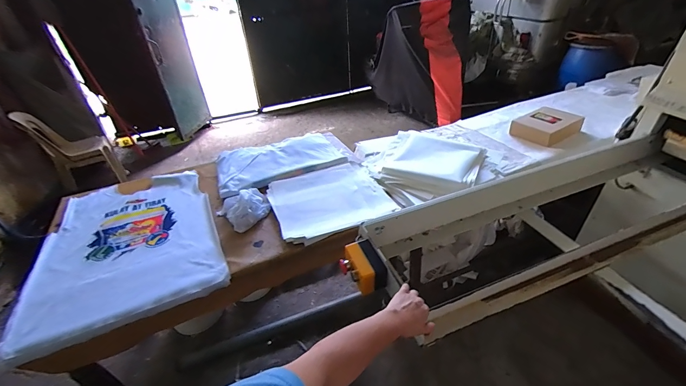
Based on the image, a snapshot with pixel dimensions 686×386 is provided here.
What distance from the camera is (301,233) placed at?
3.361ft

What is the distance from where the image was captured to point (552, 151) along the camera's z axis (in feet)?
4.808

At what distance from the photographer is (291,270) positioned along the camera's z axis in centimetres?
109.1

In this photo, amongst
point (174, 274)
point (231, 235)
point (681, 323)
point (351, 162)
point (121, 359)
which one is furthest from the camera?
point (121, 359)

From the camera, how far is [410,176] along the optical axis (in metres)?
1.239

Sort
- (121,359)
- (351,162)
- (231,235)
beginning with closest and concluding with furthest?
(231,235) < (351,162) < (121,359)

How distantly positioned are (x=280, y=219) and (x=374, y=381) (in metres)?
0.853

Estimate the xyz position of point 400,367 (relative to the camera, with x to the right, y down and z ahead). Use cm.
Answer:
(25.2, 76.3, 139.9)

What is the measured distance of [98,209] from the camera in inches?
49.24

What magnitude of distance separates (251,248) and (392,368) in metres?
0.865

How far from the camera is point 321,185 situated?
4.115ft

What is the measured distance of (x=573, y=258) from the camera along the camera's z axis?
0.816 metres

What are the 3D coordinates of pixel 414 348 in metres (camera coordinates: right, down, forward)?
(0.318, 0.692, 1.429)

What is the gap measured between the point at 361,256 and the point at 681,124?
3.795 ft

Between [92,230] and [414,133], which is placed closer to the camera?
[92,230]

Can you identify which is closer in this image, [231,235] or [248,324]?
[231,235]

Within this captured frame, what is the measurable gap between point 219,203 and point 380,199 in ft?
2.031

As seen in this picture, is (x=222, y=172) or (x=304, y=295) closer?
(x=222, y=172)

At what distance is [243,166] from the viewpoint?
4.690 feet

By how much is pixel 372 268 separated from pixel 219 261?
0.533 metres

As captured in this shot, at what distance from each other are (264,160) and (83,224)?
2.346 ft

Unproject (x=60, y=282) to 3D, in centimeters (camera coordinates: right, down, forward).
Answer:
(-86.5, 27.5, 98.1)

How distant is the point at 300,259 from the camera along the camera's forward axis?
1065mm
